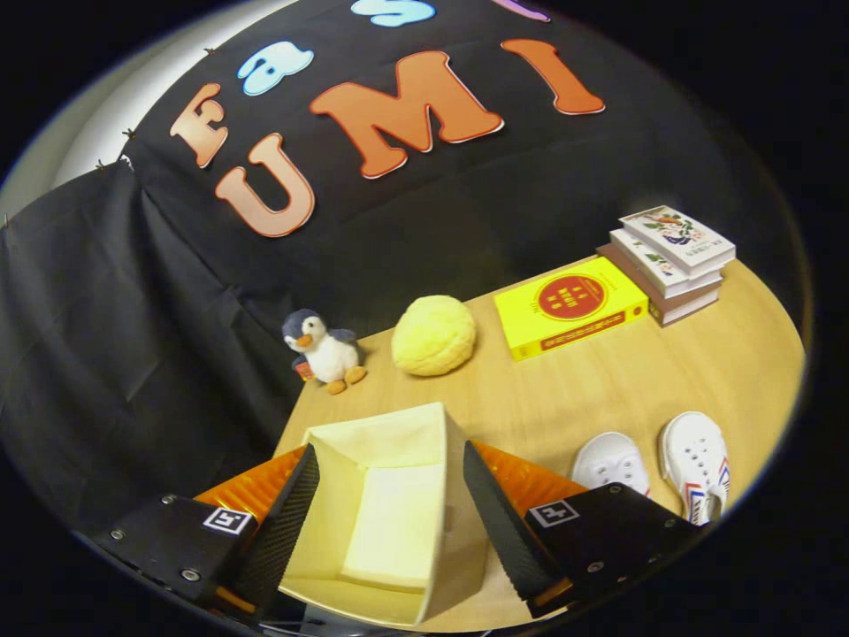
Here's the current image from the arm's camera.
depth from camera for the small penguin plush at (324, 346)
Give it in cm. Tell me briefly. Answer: It's about 63.5 centimeters away.
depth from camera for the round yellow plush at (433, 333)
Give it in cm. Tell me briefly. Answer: It's about 49.1 centimeters away.
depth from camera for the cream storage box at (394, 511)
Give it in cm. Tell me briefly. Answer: It's about 33.0 centimeters away.
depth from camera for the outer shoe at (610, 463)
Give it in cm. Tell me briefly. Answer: It's about 22.9 centimeters away.
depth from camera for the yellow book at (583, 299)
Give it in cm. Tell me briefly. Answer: It's about 42.9 centimeters away.
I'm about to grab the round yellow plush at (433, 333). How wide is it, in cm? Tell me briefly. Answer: The round yellow plush at (433, 333): about 14.8 centimeters.
